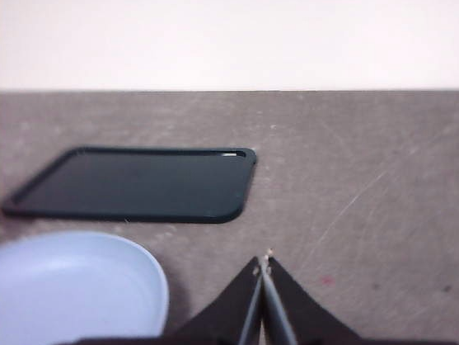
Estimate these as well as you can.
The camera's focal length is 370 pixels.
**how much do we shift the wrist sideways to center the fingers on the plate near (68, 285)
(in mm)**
162 mm to the left.

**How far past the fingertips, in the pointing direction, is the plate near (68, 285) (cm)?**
14.8 cm.

